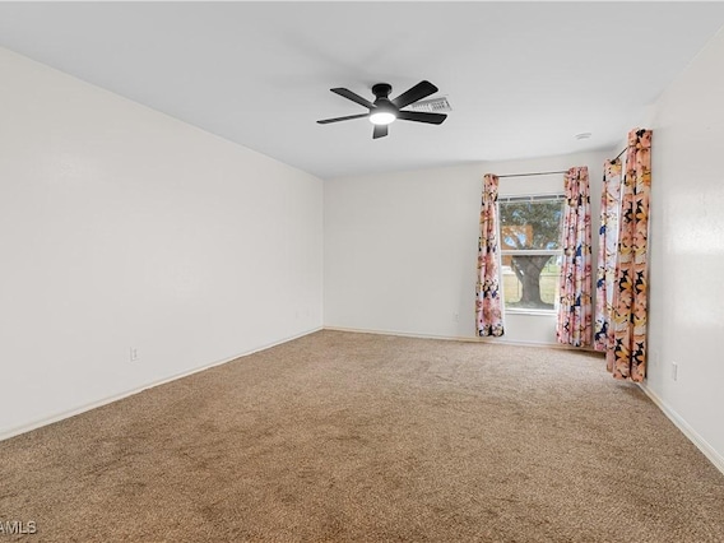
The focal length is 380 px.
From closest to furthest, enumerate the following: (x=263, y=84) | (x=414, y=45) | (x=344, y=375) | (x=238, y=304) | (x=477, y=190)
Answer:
(x=414, y=45), (x=263, y=84), (x=344, y=375), (x=238, y=304), (x=477, y=190)

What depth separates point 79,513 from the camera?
1684 mm

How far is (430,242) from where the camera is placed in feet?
18.2

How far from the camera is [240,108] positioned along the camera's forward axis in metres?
3.31

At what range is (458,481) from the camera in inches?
76.8

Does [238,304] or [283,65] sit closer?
[283,65]

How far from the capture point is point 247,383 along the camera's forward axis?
3.48 meters

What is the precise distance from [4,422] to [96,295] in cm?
96

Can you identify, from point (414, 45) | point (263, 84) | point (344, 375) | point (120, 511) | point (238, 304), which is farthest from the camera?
point (238, 304)

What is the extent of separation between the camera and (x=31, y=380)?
2.49m

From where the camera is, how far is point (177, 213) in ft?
11.8

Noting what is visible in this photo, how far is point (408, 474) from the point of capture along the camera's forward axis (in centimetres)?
201

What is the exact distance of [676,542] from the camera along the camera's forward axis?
154cm

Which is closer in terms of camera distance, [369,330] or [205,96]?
[205,96]

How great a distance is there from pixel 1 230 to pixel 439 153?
13.7 ft

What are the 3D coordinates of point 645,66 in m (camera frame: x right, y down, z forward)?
(1.94, -1.40, 2.62)

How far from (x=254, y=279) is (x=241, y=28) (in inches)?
117

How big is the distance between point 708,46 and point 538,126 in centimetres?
154

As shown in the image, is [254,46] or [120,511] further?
[254,46]

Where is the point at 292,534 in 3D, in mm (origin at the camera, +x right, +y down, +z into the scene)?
(-289, 1091, 1563)

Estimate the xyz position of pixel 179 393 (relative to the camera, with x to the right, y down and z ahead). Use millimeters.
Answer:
(-1559, 1036, 3197)

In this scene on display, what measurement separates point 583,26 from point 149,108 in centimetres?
331

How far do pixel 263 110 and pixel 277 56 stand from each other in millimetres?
942
